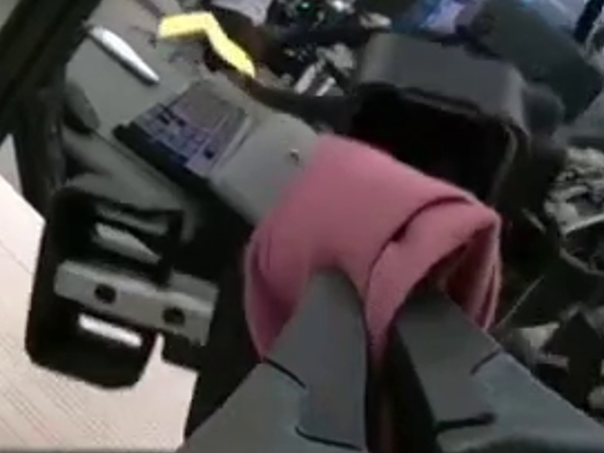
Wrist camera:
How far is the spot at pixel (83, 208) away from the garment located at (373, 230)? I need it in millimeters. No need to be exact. 124 mm
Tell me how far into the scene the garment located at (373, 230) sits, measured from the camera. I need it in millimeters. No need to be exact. 102 mm
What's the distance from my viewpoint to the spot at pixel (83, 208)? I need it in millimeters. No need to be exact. 203 mm
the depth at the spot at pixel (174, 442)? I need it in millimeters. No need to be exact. 408 mm
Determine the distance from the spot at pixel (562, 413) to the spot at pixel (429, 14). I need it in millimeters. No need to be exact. 1259 mm
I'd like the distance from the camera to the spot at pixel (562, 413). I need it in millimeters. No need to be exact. 66 mm
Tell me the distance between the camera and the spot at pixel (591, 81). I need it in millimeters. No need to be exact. 244 mm
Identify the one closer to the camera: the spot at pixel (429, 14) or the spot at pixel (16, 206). the spot at pixel (16, 206)
